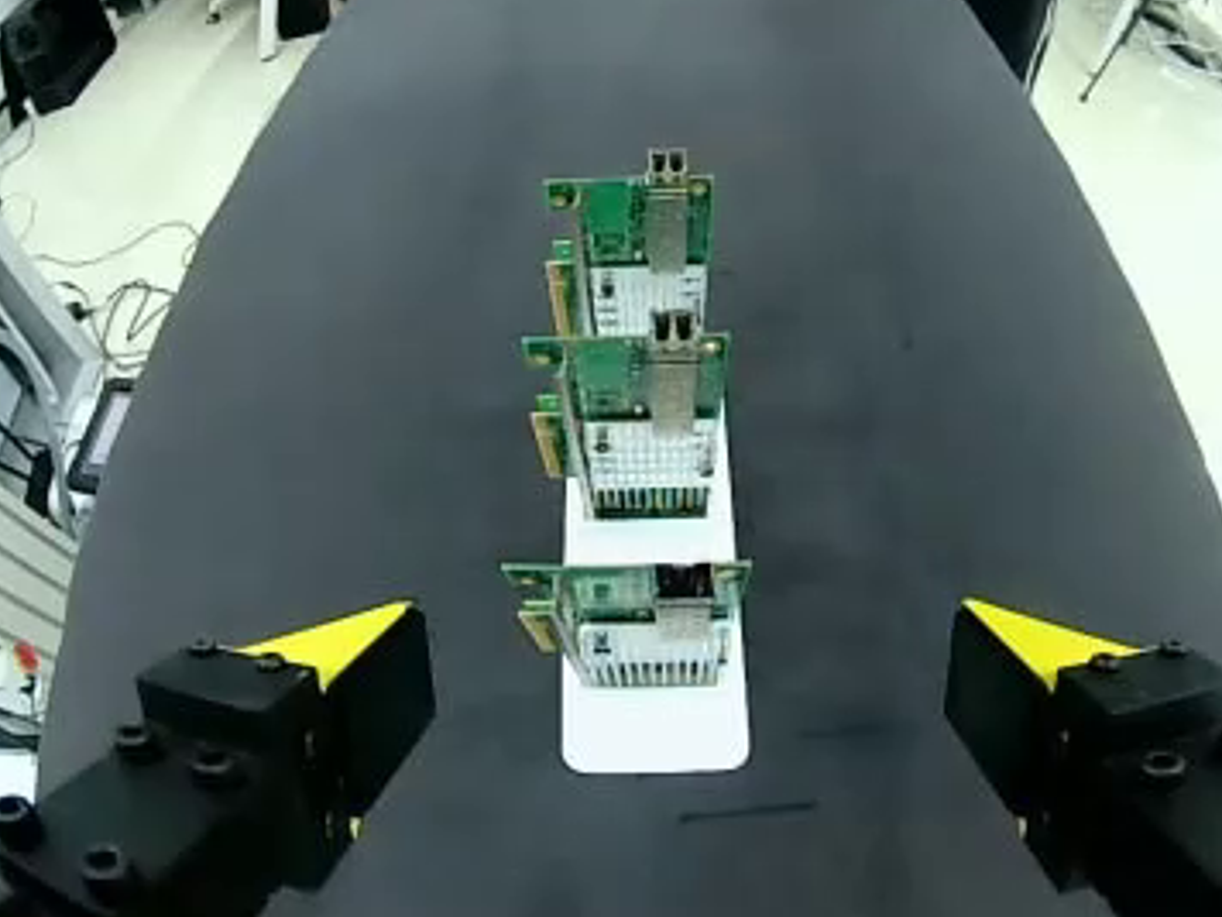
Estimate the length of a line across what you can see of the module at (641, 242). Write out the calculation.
True span ≈ 6.1 cm
Edges: (557, 242), (708, 242)
Apparent span = 708 − 557 = 151 px
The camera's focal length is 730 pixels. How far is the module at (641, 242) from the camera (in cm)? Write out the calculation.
Distance = focal length × true span ÷ apparent span = 730 × 6.1 ÷ 151 = 29.5 cm
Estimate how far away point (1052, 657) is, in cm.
8.8
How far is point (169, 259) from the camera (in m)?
1.476
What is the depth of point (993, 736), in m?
0.096
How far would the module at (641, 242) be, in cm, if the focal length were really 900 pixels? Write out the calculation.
Distance = focal length × true span ÷ apparent span = 900 × 6.1 ÷ 151 = 36.4 cm
